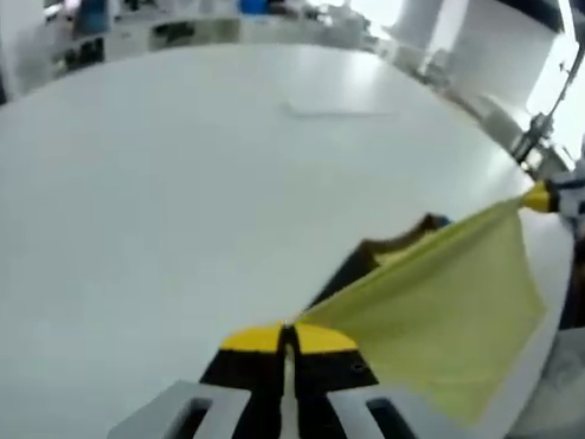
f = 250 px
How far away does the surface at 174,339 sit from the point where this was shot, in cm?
16.7 cm or so.

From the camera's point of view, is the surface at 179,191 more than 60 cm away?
no

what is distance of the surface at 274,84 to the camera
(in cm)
I'd estimate 49.7 cm.

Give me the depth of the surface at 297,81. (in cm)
It's roughly 53.7 cm from the lens.

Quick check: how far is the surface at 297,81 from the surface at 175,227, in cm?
roughly 47.2 cm

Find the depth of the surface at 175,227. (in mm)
Approximately 233 mm.

